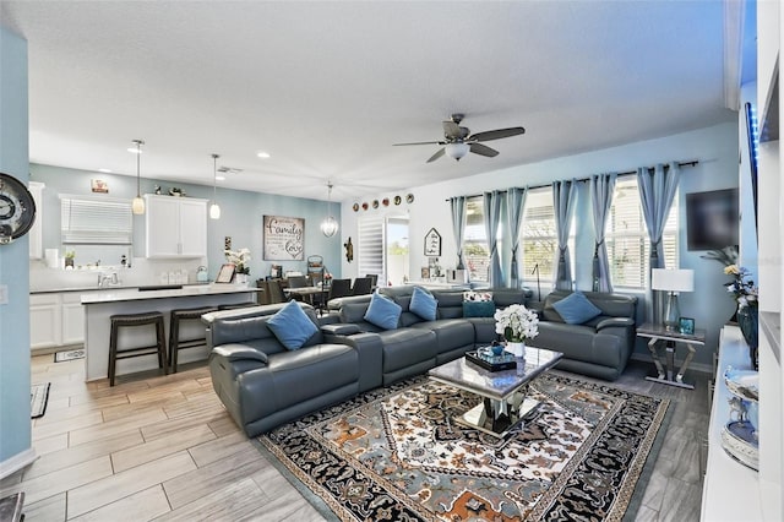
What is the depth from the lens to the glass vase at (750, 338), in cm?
214.8
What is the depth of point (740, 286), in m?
2.39
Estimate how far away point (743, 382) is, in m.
1.28
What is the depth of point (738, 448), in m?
1.31
